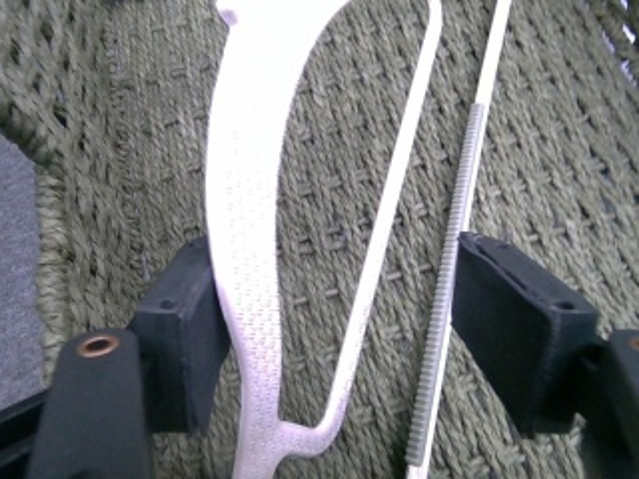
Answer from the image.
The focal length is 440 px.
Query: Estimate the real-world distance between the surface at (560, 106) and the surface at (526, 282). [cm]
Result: 16.8
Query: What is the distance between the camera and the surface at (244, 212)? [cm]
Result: 7.5
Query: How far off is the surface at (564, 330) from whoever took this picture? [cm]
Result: 7.1
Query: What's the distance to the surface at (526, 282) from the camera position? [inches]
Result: 3.1
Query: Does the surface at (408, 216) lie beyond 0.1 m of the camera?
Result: Yes
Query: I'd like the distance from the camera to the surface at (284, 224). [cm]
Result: 18.6
